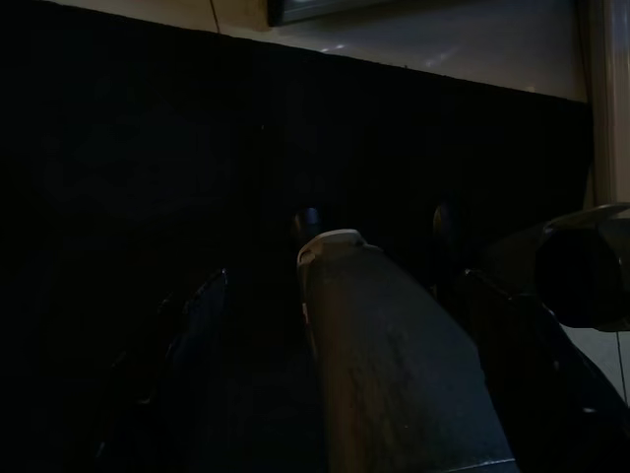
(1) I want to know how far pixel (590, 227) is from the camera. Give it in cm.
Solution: It's about 32.6 centimeters away.
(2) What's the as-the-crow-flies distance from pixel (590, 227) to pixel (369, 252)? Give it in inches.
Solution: 8.2 inches
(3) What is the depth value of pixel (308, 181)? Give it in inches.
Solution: It's about 23.5 inches away.
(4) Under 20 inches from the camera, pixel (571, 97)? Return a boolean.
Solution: false
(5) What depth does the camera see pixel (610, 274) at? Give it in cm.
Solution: Depth: 30.9 centimeters.
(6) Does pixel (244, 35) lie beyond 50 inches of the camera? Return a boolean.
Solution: false
